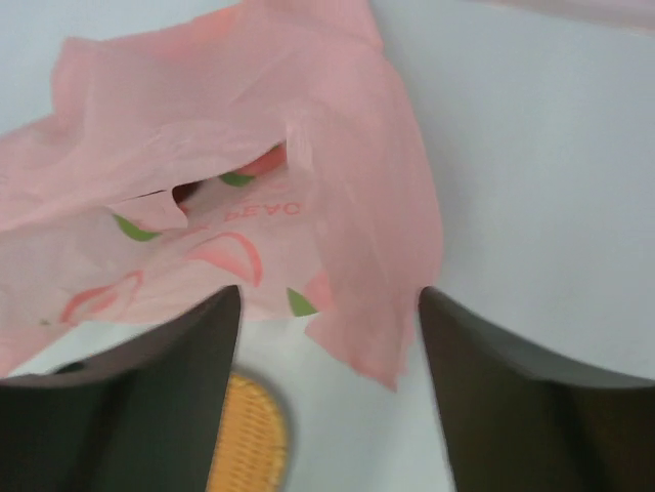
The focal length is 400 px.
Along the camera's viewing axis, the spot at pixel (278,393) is 37.6 cm out.
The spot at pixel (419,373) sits 35.4 cm from the camera.
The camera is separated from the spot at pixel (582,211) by 35.7 cm.
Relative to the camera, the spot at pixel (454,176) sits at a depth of 39.0 cm.
